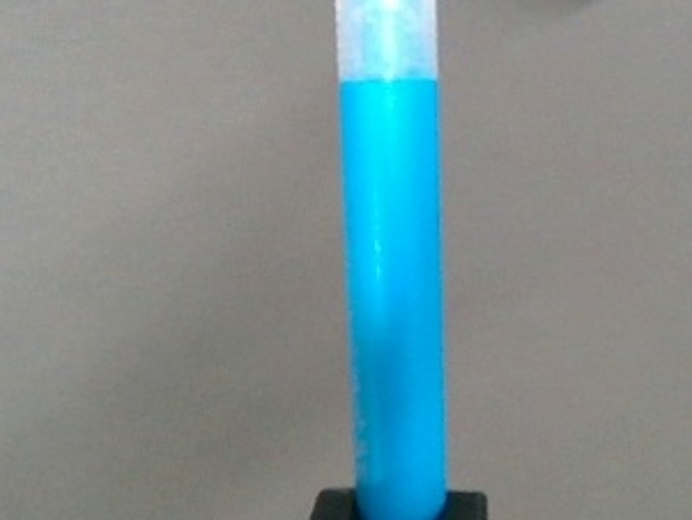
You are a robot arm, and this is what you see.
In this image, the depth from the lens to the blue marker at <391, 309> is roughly 13.6 cm.
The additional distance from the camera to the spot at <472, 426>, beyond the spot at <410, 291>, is 37.2 cm.
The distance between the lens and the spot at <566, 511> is 53.5 cm.
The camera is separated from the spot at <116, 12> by 41.4 cm.
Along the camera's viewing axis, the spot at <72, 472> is 51.5 cm out.
